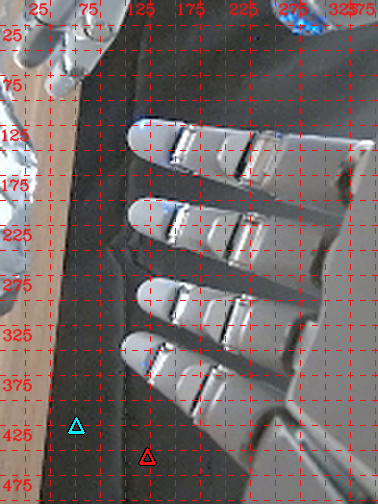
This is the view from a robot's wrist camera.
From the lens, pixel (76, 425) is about 0.613 meters away.
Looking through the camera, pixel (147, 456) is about 0.599 meters away.
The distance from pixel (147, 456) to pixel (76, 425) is 0.085 meters.
